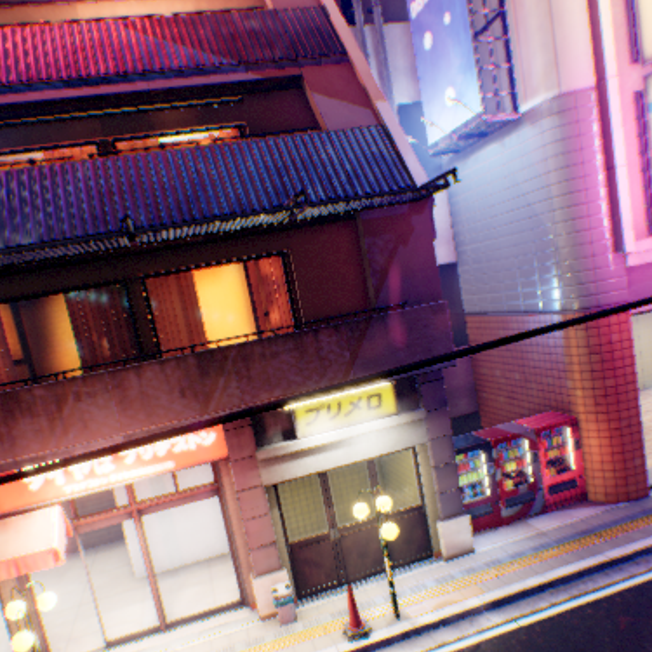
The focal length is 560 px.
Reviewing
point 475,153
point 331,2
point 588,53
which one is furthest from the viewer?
point 475,153

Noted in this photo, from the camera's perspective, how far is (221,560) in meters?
13.2

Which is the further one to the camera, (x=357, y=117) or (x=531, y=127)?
(x=531, y=127)

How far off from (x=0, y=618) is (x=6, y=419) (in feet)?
23.4

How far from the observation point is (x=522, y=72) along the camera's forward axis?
1283cm

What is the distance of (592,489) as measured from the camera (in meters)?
12.9

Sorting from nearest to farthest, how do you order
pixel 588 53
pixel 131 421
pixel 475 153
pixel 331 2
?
pixel 131 421 → pixel 588 53 → pixel 331 2 → pixel 475 153

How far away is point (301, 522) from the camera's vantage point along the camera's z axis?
13.7m

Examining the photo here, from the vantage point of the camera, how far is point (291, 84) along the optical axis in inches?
491

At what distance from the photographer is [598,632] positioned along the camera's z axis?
28.5 feet

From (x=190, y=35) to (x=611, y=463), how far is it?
1290 cm

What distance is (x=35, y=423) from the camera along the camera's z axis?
8409mm

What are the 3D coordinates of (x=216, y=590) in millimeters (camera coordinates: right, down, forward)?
(-2433, 5884, 11769)

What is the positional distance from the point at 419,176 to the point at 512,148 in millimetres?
4443

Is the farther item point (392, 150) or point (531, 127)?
point (531, 127)

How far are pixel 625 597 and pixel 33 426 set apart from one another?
1034cm

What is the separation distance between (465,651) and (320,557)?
10.7ft

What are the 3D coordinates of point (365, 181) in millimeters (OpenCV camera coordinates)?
(699, -2513, 10215)

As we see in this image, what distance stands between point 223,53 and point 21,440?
8.30m

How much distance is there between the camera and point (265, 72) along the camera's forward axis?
38.0 feet

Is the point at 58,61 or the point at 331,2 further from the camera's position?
the point at 331,2

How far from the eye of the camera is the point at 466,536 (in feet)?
37.6

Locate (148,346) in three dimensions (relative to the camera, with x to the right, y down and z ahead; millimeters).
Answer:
(-3303, 427, 10265)
